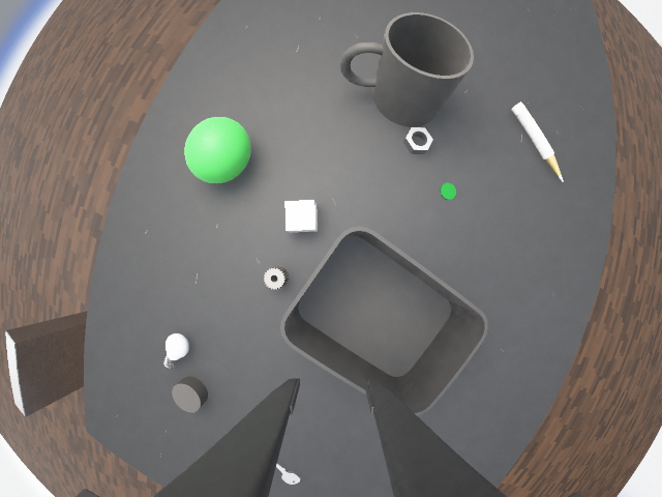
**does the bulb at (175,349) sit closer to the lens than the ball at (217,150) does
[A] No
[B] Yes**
[A]

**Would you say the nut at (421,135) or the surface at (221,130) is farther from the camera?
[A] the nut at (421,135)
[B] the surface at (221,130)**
[A]

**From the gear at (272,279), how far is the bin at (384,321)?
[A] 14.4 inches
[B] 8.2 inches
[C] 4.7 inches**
[C]

